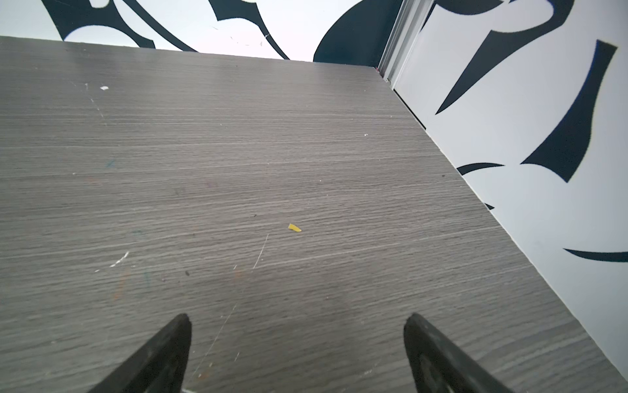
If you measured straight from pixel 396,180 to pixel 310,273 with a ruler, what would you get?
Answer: 14.6 centimetres.
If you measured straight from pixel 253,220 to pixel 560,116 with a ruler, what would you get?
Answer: 32.7 centimetres.
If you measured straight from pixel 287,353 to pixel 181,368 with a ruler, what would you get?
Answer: 7.1 centimetres.
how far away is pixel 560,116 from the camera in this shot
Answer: 22.8 centimetres.
